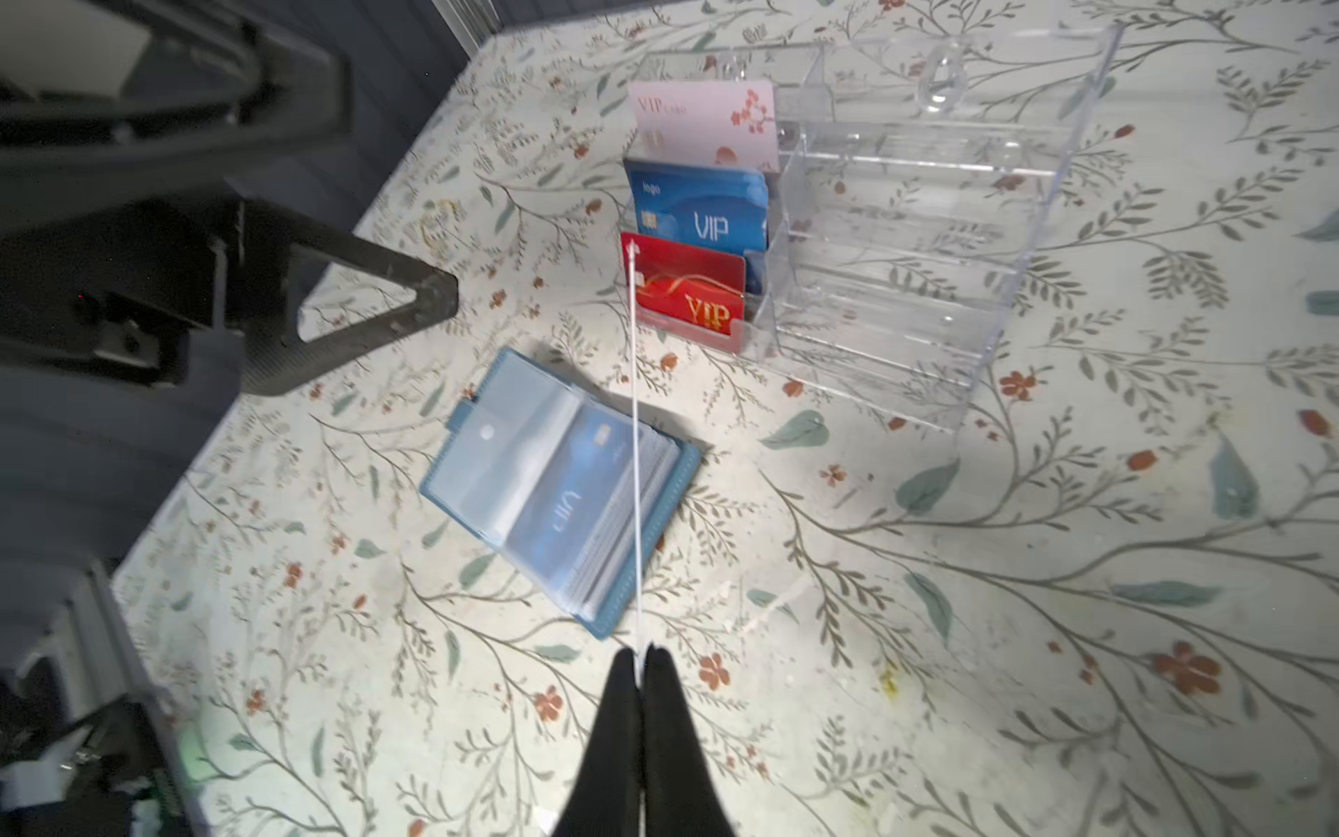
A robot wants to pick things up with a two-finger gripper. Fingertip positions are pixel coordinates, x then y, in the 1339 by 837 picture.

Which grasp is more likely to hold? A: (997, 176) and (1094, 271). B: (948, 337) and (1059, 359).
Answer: A

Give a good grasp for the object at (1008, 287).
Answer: [[1001, 233], [1069, 242]]

